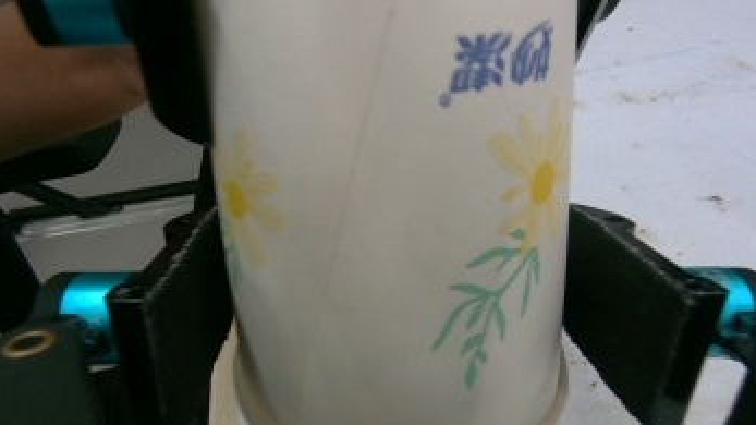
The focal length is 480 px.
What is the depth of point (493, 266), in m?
0.075
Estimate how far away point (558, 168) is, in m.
0.077
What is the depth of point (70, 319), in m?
0.077
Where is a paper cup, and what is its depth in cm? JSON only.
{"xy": [391, 103], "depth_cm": 6.4}
